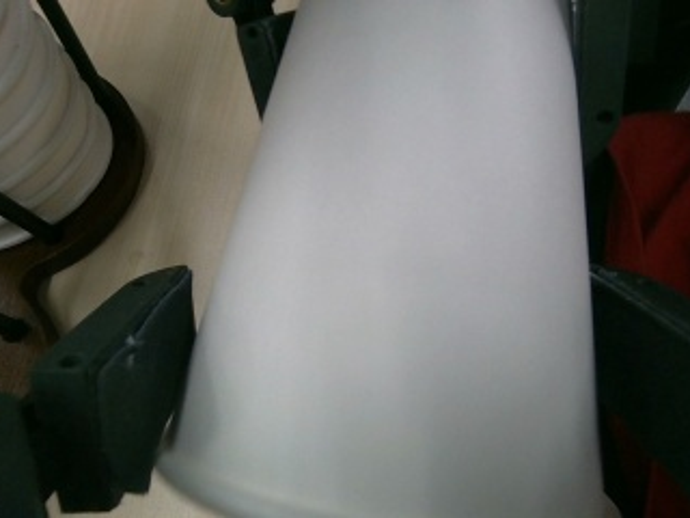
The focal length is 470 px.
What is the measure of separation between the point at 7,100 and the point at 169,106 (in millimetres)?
85

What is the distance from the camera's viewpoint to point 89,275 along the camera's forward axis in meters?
0.184

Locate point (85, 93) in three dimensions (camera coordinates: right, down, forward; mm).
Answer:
(-101, -64, 179)

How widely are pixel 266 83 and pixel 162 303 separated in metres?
0.064

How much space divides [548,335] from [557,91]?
1.51 inches

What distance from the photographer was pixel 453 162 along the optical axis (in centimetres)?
6.4

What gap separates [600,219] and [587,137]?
178mm

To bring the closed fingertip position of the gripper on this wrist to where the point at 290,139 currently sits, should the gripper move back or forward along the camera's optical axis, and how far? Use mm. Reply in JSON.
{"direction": "back", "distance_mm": 40}

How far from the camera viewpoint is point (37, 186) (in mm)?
162

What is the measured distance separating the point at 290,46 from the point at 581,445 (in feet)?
0.261

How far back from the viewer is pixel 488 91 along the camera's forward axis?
6.7 centimetres

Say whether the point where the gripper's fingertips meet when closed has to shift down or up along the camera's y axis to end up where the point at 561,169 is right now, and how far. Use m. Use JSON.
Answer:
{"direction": "up", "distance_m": 0.021}

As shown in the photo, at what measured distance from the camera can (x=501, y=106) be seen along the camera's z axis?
6.7 centimetres

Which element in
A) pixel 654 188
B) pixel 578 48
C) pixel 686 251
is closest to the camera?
pixel 578 48

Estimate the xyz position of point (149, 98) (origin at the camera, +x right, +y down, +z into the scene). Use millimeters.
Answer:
(-92, -76, 219)

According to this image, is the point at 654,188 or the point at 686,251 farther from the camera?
the point at 654,188

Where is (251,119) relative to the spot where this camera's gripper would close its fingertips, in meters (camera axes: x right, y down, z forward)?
(-0.051, -0.072, 0.101)

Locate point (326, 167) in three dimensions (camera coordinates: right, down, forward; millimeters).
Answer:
(-3, -13, 67)

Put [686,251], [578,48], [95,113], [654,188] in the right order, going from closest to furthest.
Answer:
[578,48] → [95,113] → [686,251] → [654,188]

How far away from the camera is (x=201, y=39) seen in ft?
0.767

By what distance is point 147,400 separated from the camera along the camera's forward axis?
0.236 ft

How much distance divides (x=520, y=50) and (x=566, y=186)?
0.85 inches

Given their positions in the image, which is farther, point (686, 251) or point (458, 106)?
point (686, 251)

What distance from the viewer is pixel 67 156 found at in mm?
168

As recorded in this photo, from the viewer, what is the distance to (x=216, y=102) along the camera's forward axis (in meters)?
0.218

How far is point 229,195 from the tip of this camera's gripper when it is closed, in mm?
108

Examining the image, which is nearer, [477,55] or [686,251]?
[477,55]
